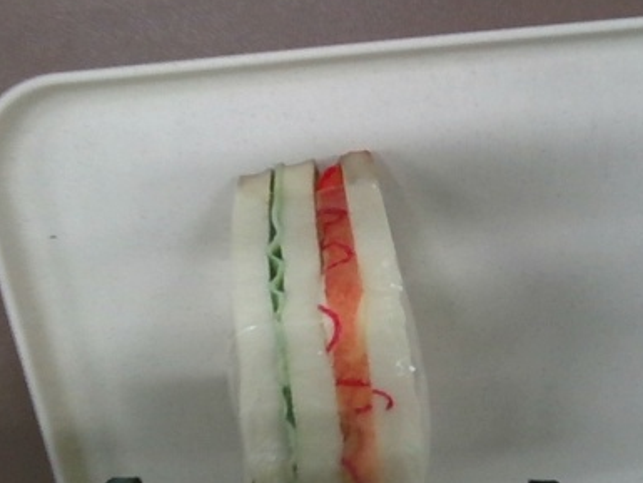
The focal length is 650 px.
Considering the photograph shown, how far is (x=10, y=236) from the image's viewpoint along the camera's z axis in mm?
231

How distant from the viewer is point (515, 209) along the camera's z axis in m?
0.23

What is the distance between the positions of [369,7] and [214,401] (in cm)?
15.2

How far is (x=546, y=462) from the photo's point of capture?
251 mm

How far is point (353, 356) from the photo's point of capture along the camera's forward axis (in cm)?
17.2

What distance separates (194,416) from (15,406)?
0.07m

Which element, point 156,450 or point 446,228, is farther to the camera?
point 156,450

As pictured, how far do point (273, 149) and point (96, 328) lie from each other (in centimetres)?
9.2

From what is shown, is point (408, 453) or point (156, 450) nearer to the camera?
point (408, 453)

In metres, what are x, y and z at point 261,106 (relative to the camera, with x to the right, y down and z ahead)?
(-0.019, -0.045, 0.222)

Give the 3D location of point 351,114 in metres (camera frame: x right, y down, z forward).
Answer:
(0.011, -0.043, 0.222)

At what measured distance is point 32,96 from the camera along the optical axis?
217 millimetres

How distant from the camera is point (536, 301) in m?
0.24

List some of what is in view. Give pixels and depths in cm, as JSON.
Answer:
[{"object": "sandwich", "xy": [334, 406], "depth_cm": 16.7}]

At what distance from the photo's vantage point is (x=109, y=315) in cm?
24.0

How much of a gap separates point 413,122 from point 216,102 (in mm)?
66

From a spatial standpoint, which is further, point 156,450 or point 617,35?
point 156,450

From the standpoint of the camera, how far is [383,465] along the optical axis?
0.526 ft
